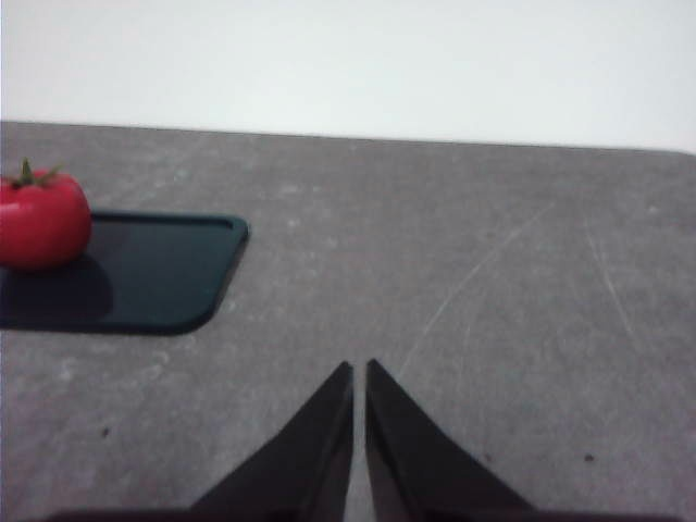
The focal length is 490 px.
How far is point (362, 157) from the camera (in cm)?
62.4
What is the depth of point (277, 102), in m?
0.669
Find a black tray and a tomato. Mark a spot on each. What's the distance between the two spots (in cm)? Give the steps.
Black tray: pixel (153, 277), depth ~ 36.7 cm
Tomato: pixel (42, 218), depth ~ 34.1 cm
Offset in the image plane ~ 7.8 cm
Depth offset = 36.7 - 34.1 = 2.6 cm
Total distance = sqrt(offset in the image plane**2 + depth offset**2) = sqrt(7.8**2 + 2.6**2) = 8.2 cm
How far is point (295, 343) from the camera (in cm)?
31.6
